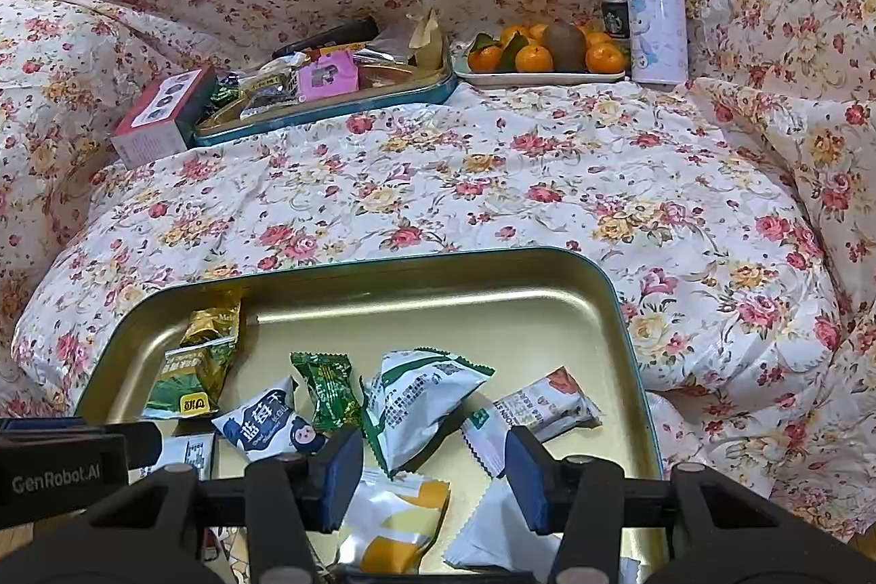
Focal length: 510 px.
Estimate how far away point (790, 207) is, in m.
0.301
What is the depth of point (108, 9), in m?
0.489
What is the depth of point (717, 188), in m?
0.336
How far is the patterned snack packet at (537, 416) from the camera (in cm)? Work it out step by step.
Actual size ≈ 6.0 cm
Edges: (471, 451), (583, 393)
Apparent size = √((583 - 471)² + (451 - 393)²) = 126 px
Distance = focal length × actual size / apparent size = 510 × 6.0 / 126 = 24.3 cm
